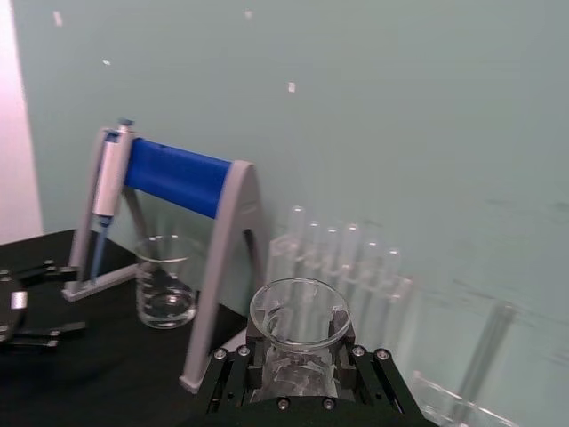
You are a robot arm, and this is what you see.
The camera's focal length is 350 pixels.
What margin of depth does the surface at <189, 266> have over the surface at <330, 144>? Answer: 0.089 m.
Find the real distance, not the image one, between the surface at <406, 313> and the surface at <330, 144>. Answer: 0.219 m.
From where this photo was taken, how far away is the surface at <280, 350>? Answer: 0.142 m.
